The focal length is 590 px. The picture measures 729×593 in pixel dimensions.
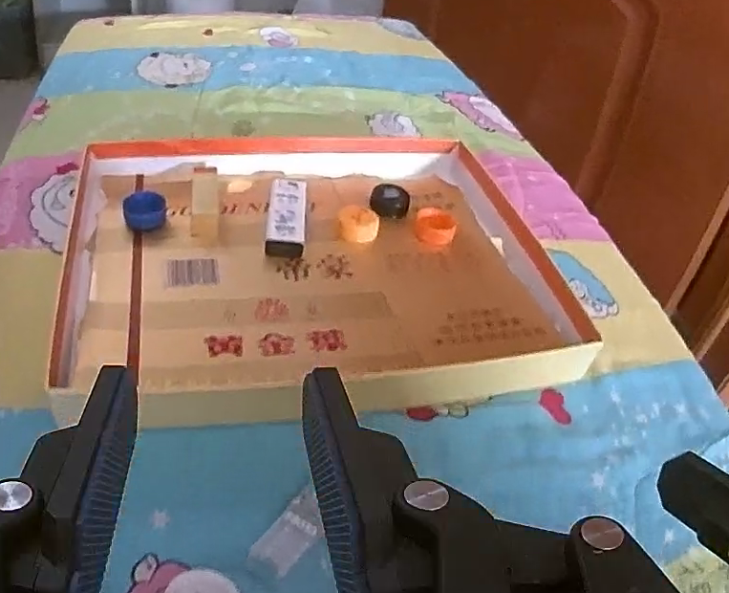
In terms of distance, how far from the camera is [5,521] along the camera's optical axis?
6.4 cm

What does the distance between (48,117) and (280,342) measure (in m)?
0.350

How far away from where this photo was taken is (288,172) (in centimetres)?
44.6

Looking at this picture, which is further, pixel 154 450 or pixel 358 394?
pixel 358 394

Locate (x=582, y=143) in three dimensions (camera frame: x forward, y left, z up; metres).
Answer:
(0.836, -0.341, 0.217)

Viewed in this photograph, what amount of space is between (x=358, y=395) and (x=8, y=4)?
6.236ft

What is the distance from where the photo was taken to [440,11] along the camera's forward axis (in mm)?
1032

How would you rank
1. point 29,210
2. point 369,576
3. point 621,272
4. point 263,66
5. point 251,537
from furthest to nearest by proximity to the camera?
point 263,66
point 621,272
point 29,210
point 251,537
point 369,576

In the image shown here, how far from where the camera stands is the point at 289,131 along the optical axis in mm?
502

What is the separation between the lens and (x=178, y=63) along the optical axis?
0.593 m

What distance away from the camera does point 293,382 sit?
0.267m

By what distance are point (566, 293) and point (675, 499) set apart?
0.222m

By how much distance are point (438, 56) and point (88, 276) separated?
56.9 cm

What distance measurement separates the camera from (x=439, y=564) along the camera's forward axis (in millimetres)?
71

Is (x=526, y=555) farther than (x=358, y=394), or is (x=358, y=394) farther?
(x=358, y=394)

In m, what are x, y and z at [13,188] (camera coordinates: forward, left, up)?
(0.382, 0.262, 0.078)

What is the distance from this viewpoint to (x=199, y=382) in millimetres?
273
